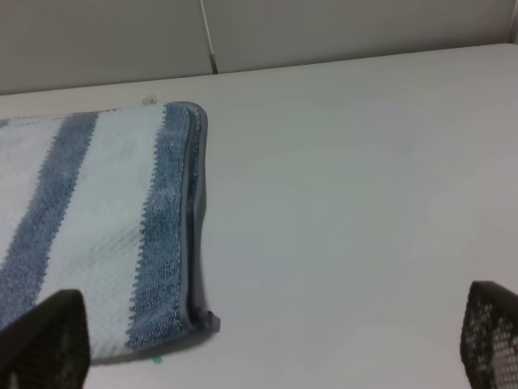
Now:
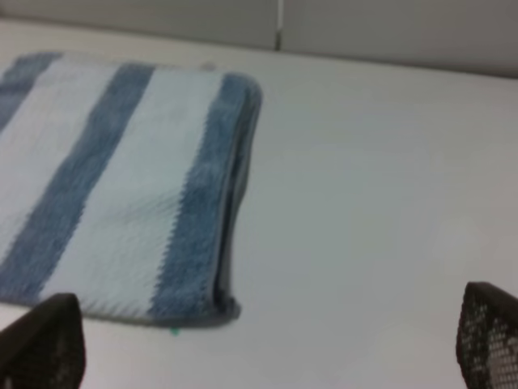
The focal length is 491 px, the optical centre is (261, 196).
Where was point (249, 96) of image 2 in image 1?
[194, 119]
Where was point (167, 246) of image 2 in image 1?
[136, 277]
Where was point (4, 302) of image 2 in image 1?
out of view
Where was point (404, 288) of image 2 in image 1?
[375, 264]
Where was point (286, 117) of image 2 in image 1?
[233, 132]
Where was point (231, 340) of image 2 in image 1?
[216, 354]
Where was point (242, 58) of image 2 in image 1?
[182, 87]
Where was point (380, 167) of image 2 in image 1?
[332, 157]
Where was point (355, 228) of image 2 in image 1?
[318, 219]
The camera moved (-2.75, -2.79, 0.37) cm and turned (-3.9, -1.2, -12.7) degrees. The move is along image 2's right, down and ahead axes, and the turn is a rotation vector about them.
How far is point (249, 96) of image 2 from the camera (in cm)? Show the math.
In image 1: (194, 119)
Lens distortion: small
Corrected for the turn = (194, 119) rotated by (3.9, 1.2, 12.7) degrees = (226, 73)
Parallax in x = 226 − 249 = -23 px
Pixels from centre = 226 − 261 = -35 px
Depth = (focal length × move right − pixels from centre × move ahead) / parallax = (491 × (-2.75) − (-35) × 0.37) / (-23) = (-1350.25 − (-12.95)) / (-23) = -1337.3 / (-23) = 58.1 cm
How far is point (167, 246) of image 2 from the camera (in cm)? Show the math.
In image 1: (136, 277)
Lens distortion: small
Corrected for the turn = (136, 277) rotated by (3.9, 1.2, 12.7) degrees = (137, 215)
Parallax in y = 215 − 246 = -31 px
Pixels from centre = 215 − 196 = 19 px
Depth = (focal length × move down − pixels from centre × move ahead) / parallax = (491 × (-2.79) − 19 × 0.37) / (-31) = (-1369.89 − 7.03) / (-31) = -1376.92 / (-31) = 44.4 cm
